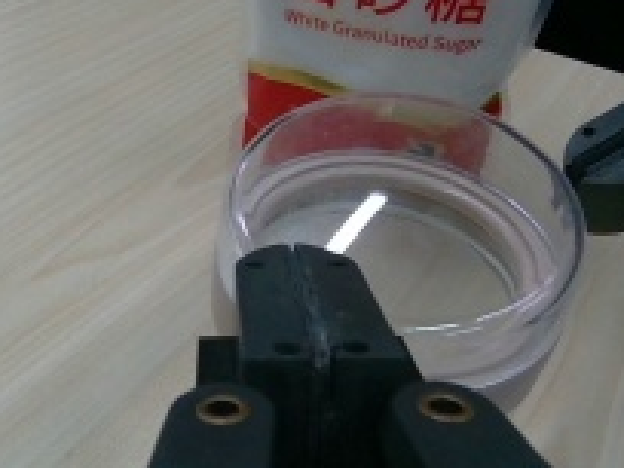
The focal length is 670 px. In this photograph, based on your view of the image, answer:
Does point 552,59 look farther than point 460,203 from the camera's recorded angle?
Yes

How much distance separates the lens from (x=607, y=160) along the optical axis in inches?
8.53

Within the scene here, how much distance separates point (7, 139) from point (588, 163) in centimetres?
26.8

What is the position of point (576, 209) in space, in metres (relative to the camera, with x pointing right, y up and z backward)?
(0.057, 0.005, -0.153)

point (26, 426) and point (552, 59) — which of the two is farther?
point (552, 59)

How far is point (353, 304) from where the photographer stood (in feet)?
0.311

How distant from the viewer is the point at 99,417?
21.5 cm

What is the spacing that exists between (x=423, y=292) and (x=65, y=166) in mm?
218

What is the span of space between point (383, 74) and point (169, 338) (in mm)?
128

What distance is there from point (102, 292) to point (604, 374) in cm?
19.4

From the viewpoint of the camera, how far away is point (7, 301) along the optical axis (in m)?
0.248

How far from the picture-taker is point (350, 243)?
0.170 meters

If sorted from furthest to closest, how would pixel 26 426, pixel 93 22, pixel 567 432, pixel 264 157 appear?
1. pixel 93 22
2. pixel 567 432
3. pixel 26 426
4. pixel 264 157

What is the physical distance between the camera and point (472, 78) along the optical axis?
262 mm

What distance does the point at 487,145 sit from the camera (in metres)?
0.177

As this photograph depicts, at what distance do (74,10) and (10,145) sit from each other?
0.561 feet

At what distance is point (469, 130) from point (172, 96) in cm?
23.9

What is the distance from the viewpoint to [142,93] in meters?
0.378

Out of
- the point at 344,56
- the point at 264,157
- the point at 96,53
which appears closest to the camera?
the point at 264,157

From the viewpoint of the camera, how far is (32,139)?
33.2 centimetres

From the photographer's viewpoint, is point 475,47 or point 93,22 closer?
point 475,47

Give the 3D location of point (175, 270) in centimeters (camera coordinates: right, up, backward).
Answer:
(-5.7, -1.5, -27.3)

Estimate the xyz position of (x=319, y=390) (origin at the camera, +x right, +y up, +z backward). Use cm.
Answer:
(0.1, -1.9, -8.1)
